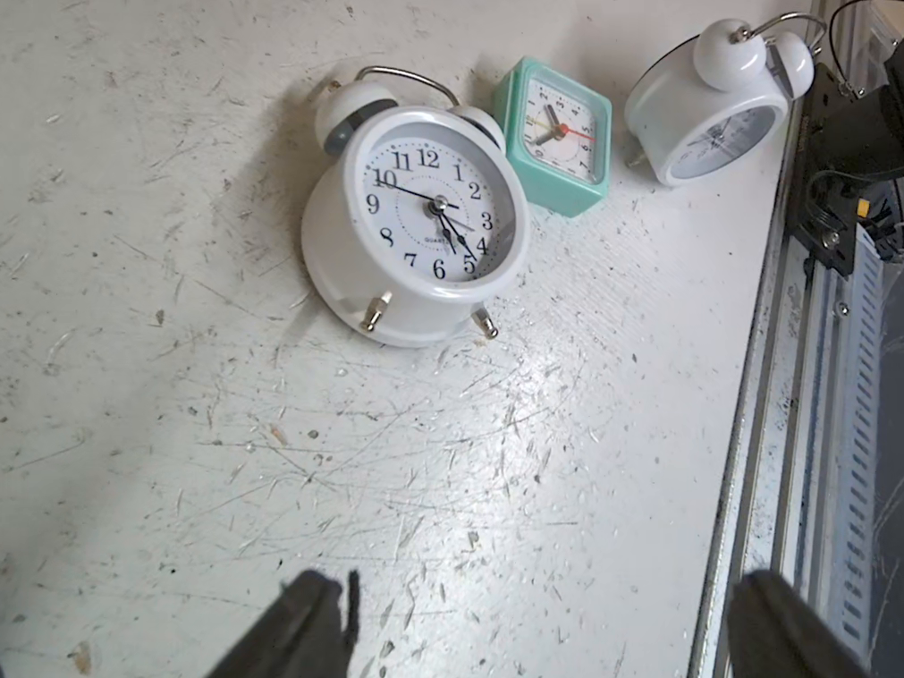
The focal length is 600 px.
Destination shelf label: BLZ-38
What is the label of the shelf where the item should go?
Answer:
The item should go to the shelf labelled BLZ-38.
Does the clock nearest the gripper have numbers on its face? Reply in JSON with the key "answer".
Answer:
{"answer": "yes"}
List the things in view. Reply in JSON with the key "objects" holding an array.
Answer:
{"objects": ["white twin-bell alarm clock", "small mint green square clock", "second white twin-bell alarm clock", "white tabletop", "metal rail", "black equipment with cables", "dark gripper fingers"]}
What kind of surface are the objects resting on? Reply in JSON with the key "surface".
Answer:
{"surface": "a scratched, worn white tabletop"}
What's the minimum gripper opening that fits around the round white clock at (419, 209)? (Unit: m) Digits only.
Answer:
0.088
